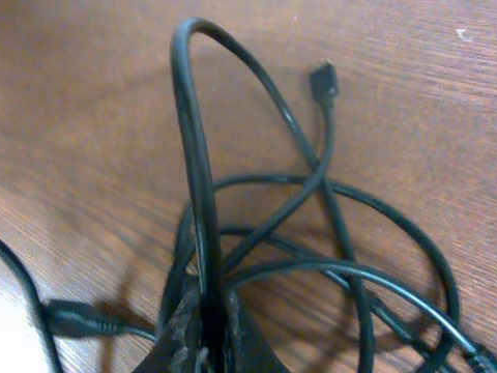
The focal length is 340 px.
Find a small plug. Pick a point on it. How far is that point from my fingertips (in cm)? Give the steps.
Where the fingertips would meet: pixel (216, 308), depth ≈ 9.5 cm
Small plug: pixel (322, 76), depth ≈ 22.7 cm
Ahead = object depth - fingertip depth = 22.7 - 9.5 = 13.2 cm
Right of the fingertips ≈ 7.1 cm
Down from the fingertips ≈ -10.9 cm
Straight-line distance = √(ahead² + right² + down²) = √(13.2² + 7.1² + (-10.9)²) = 18.5 cm
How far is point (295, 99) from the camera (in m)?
0.225
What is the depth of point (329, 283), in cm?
16.9
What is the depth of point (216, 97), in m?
0.242
